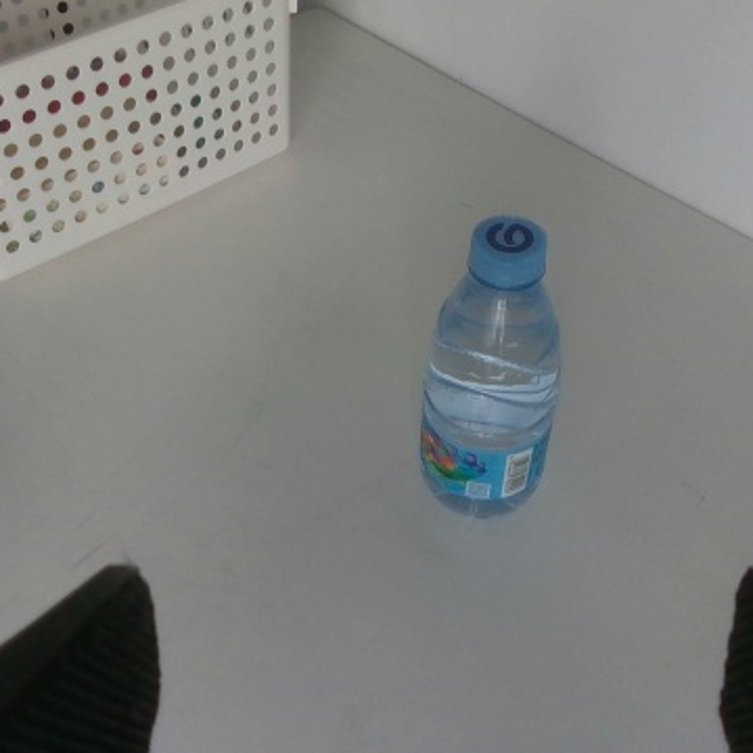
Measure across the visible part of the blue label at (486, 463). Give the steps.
Actual span: about 5.9 cm
Edge pixels: (421, 457), (539, 469)
Span in pixels = sqrt((539 - 421)^2 + (469 - 457)^2) = 119 px
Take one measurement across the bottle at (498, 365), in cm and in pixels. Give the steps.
Actual span: about 5.8 cm
Edge pixels: (428, 361), (558, 370)
Span in pixels = sqrt((558 - 428)^2 + (370 - 361)^2) = 130 px
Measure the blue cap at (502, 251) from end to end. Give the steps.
Actual span: about 2.9 cm
Edge pixels: (472, 249), (544, 256)
Span in pixels = sqrt((544 - 472)^2 + (256 - 249)^2) = 72 px
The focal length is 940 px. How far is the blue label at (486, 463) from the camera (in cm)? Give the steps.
Depth = focal length * actual span / span in pixels = 940 * 5.9 / 119 = 46.6 cm
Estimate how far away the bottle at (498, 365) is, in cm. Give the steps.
Depth = focal length * actual span / span in pixels = 940 * 5.8 / 130 = 41.9 cm
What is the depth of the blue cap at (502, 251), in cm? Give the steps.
Depth = focal length * actual span / span in pixels = 940 * 2.9 / 72 = 37.9 cm
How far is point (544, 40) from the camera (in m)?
0.700
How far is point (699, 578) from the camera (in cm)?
47.0
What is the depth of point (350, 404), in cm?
54.5
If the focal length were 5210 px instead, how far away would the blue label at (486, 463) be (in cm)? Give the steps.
Depth = focal length * actual span / span in pixels = 5210 * 5.9 / 119 = 258.3 cm
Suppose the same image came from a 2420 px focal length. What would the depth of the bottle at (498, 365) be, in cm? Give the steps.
Depth = focal length * actual span / span in pixels = 2420 * 5.8 / 130 = 108.0 cm
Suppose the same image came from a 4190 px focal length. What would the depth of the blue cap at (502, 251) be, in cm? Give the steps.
Depth = focal length * actual span / span in pixels = 4190 * 2.9 / 72 = 168.8 cm
